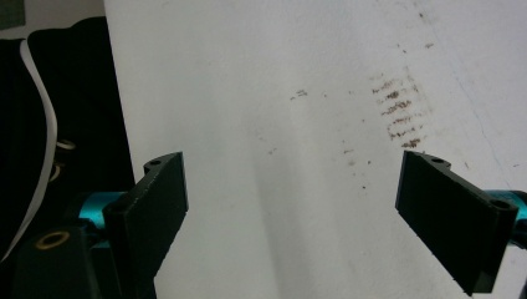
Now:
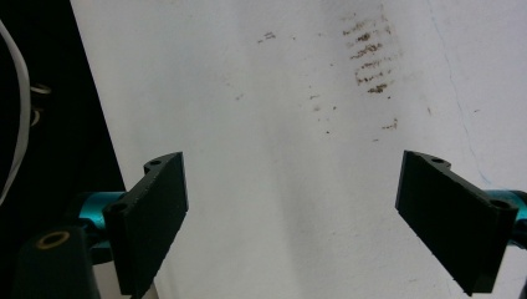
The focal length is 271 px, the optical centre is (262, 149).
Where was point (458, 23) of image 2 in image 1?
[481, 82]
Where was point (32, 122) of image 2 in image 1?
[52, 177]
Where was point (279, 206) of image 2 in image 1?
[315, 268]
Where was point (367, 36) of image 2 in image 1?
[395, 94]
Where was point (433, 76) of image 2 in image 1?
[465, 131]
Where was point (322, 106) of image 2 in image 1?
[356, 160]
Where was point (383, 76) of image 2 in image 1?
[415, 131]
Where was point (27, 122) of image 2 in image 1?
[48, 176]
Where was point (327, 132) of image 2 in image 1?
[363, 187]
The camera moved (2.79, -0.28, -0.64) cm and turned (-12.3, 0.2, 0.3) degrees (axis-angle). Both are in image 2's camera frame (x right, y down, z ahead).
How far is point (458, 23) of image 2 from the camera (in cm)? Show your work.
Same point in image 1: (481, 82)
Lens distortion: small
With the camera's turn undone = (481, 82) rotated by (12.3, -0.2, -0.3) degrees = (497, 15)
Disparity in x = 497 - 458 = 39 px
Pixels from centre = 497 - 262 = 235 px
Depth = (focal length × move right - pixels from centre × move ahead) / disparity = (271 × 2.79 - 235 × (-0.64)) / 39 = (756.09 - (-150.4)) / 39 = 906.49 / 39 = 23.2 cm
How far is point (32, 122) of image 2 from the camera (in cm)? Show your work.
Same point in image 1: (52, 177)
Lens distortion: small
With the camera's turn undone = (52, 177) rotated by (12.3, -0.2, -0.3) degrees = (50, 120)
Disparity in x = 50 - 32 = 18 px
Pixels from centre = 50 - 262 = -212 px
Depth = (focal length × move right - pixels from centre × move ahead) / disparity = (271 × 2.79 - (-212) × (-0.64)) / 18 = (756.09 - 135.68) / 18 = 620.41 / 18 = 34.5 cm
